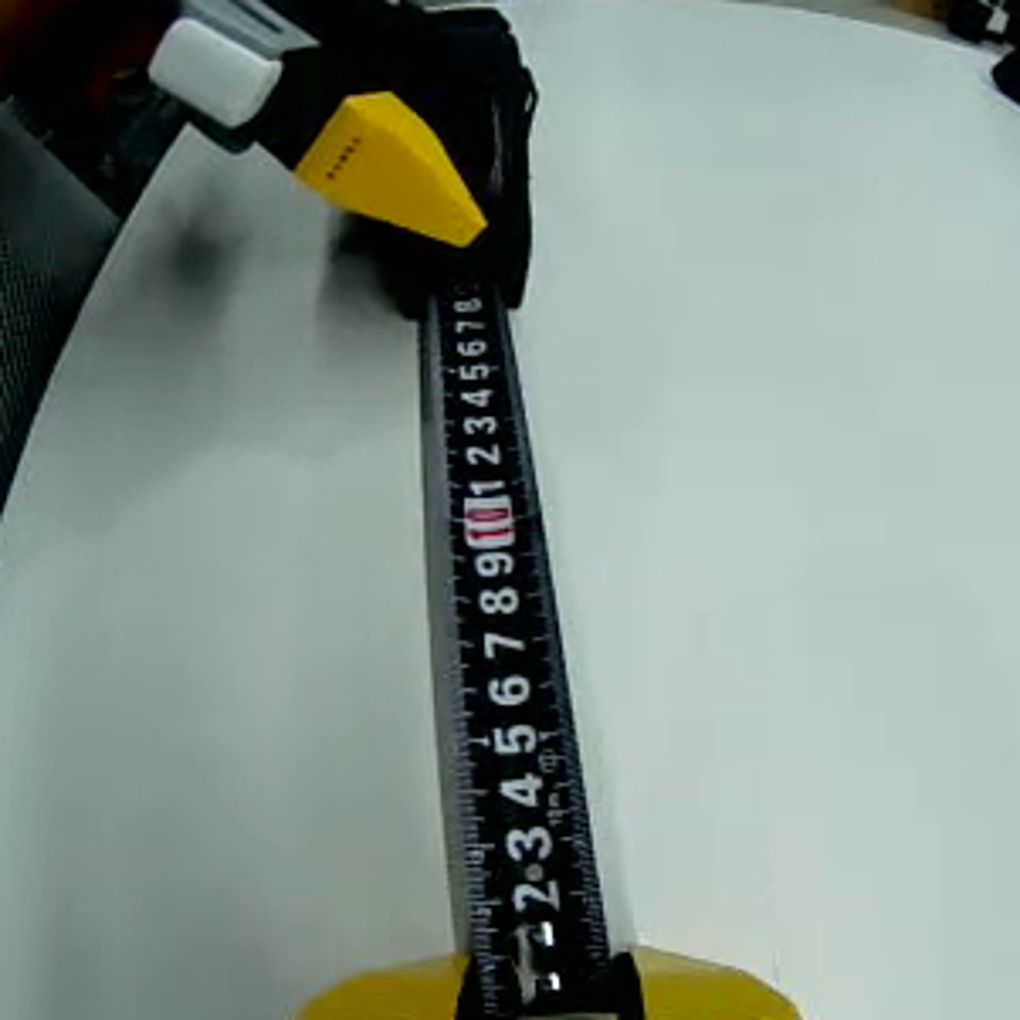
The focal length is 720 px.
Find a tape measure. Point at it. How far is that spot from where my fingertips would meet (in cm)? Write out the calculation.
Where the fingertips would meet: at (546, 947), depth ≈ 12.5 cm
Tape measure: at (516, 801), depth ≈ 12.8 cm
Forward = object depth - fingertip depth = 12.8 - 12.5 = 0.3 cm
Right of the fingertips ≈ -0.5 cm
Down from the fingertips ≈ -2.9 cm
Total distance = √(forward² + right² + down²) = √(0.3² + (-0.5)² + (-2.9)²) = 3.0 cm
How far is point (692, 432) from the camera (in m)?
0.180
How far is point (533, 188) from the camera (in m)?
0.241
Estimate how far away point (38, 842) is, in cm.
13.6
